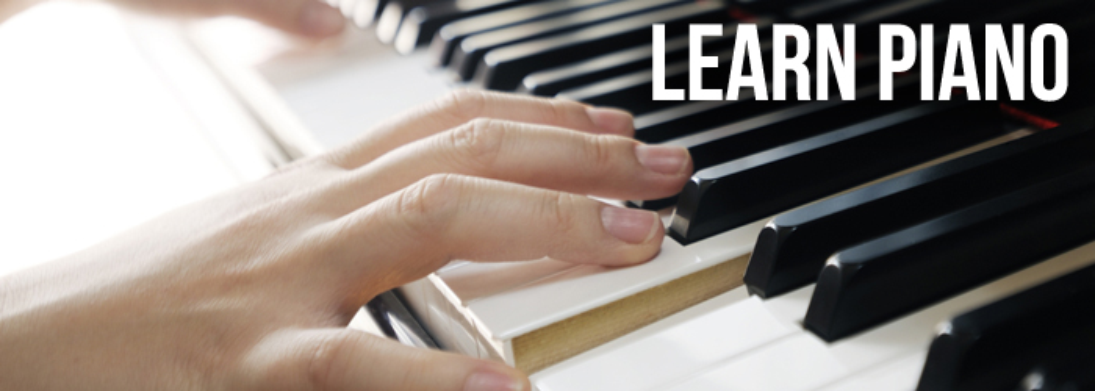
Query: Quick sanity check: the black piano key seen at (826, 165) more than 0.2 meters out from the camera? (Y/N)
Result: Y
